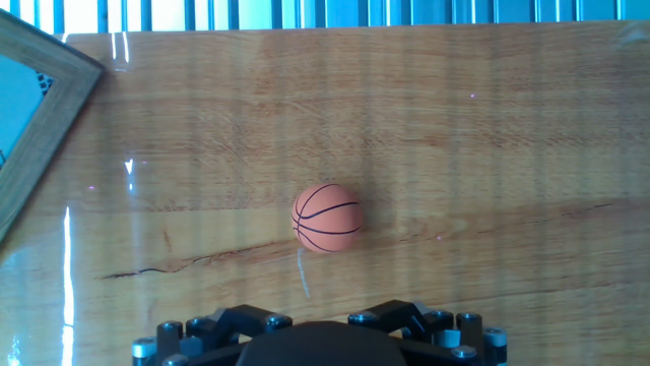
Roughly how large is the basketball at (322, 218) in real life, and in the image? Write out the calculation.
Actual size ≈ 5.8 cm
Endpoints: (291, 218), (362, 218)
Size in the image = 362 - 291 = 71 px
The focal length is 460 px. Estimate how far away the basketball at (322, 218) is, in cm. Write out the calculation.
Depth = focal length · actual size / size in the image = 460 · 5.8 / 71 = 37.6 cm
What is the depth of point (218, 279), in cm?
42.2
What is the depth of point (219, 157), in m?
0.42
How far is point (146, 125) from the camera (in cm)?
42.0
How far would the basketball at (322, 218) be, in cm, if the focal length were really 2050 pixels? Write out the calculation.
Depth = focal length · actual size / size in the image = 2050 · 5.8 / 71 = 167.5 cm
